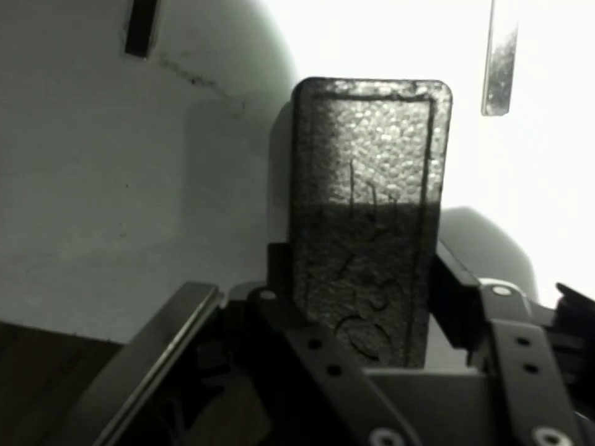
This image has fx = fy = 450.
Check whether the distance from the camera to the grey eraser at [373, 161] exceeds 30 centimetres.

no

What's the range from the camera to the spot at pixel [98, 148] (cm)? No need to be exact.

20

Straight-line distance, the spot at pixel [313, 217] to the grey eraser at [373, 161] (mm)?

27

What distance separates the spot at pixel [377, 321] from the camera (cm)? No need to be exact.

16

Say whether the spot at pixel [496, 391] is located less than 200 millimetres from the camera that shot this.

yes

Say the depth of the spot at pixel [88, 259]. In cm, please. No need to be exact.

21

